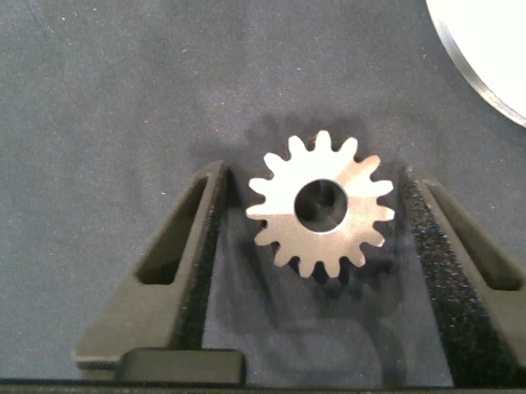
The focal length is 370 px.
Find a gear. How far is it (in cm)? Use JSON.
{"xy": [320, 210], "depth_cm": 12.6}
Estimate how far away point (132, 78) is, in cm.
12.3
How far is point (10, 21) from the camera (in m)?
0.119
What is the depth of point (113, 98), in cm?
12.3
